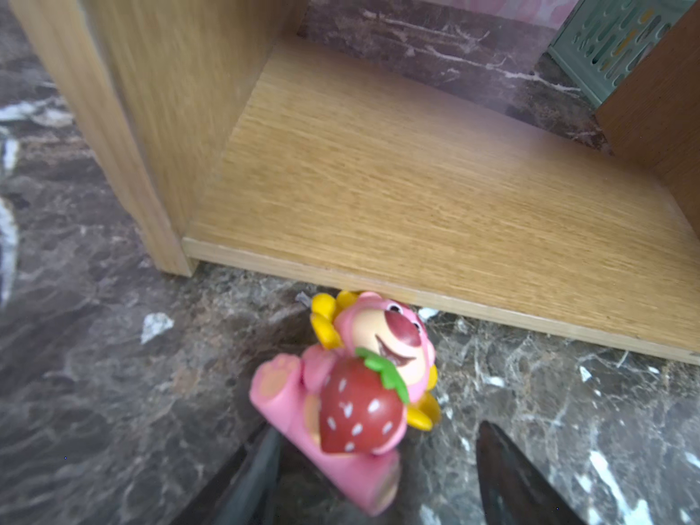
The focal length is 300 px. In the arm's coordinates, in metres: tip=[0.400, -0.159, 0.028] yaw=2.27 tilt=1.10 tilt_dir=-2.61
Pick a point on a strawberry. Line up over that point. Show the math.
Strawberry: pixel (353, 387)
Where the gripper would land: (378, 439)
Gap right in the image ≈ -0.016 m
Gap up in the image ≈ 0.007 m
Image right, in the arm's axes = (cos(yaw), sin(yaw)) = (cos(2.27), sin(2.27)) = (-0.644, 0.765)
Image up, in the arm's axes = (-sin(yaw), cos(yaw)) = (-0.765, -0.644)
Move = gap right * image right + gap up * image up = -0.016 * (-0.644, 0.765) + 0.007 * (-0.765, -0.644) = (0.005, -0.017) m
Goal = tip + move = (0.400, -0.159) + (0.005, -0.017) = (0.405, -0.176) m
Length of the move = sqrt(0.005^2 + (-0.017)^2) = 0.018 m
Lined up before the move (within 0.02 m)? 0.018 < 0.02, so yes
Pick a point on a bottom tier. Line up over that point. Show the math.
Bottom tier: pixel (422, 187)
Where the gripper would land: (378, 439)
Gap right in the image ≈ 0.019 m
Gap up in the image ≈ 0.104 m
Image right, in the arm's axes = (cos(yaw), sin(yaw)) = (cos(2.27), sin(2.27)) = (-0.644, 0.765)
Image up, in the arm's axes = (-sin(yaw), cos(yaw)) = (-0.765, -0.644)
Move = gap right * image right + gap up * image up = 0.019 * (-0.644, 0.765) + 0.104 * (-0.765, -0.644) = (-0.092, -0.052) m
Goal = tip + move = (0.400, -0.159) + (-0.092, -0.052) = (0.308, -0.211) m
Length of the move = sqrt((-0.092)^2 + (-0.052)^2) = 0.106 m
Lined up before the move (within 0.02 m)? 0.106 >= 0.02, so no
